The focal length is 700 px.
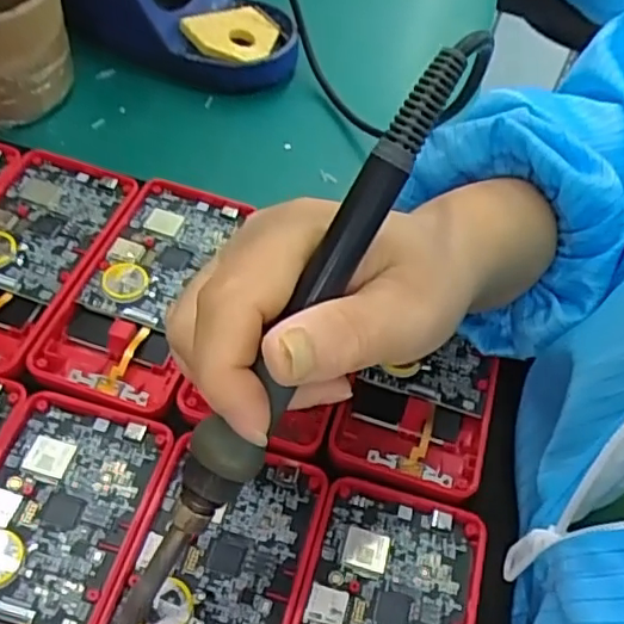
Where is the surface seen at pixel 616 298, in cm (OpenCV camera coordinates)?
(10.7, -0.5, 24.6)

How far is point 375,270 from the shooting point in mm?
208

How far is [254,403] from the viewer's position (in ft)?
0.638

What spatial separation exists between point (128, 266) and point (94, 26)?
0.661 feet

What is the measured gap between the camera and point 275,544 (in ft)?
0.854

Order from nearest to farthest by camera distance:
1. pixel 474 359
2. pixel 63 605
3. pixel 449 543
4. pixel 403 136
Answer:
pixel 403 136, pixel 63 605, pixel 449 543, pixel 474 359

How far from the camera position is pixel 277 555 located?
25.8 centimetres

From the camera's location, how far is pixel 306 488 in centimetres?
27.3

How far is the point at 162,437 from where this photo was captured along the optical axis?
279 mm

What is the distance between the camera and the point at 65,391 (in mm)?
286

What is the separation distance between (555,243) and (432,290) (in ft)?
0.307

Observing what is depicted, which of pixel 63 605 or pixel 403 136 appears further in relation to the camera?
pixel 63 605

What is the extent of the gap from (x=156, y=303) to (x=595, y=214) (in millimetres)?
188

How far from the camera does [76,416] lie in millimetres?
283

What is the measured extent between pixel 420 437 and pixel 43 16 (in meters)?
0.292

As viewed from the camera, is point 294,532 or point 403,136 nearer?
point 403,136

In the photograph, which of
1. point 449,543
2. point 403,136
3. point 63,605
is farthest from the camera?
point 449,543

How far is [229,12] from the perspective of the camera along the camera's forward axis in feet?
1.475

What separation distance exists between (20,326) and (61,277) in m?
0.028

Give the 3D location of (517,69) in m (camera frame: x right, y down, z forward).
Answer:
(0.350, -0.413, 1.197)

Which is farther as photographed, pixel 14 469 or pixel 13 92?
pixel 13 92

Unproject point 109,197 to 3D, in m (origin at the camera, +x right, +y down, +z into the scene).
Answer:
(-0.102, -0.058, 0.353)
